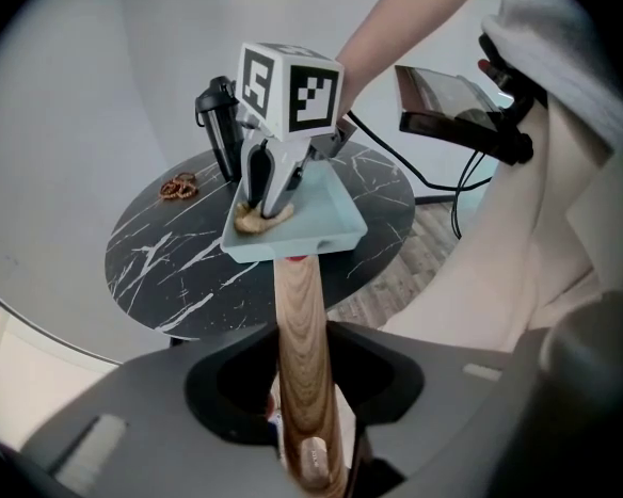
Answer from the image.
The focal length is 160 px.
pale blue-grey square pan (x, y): x=323, y=213
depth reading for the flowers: Not visible
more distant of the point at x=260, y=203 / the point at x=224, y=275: The point at x=260, y=203
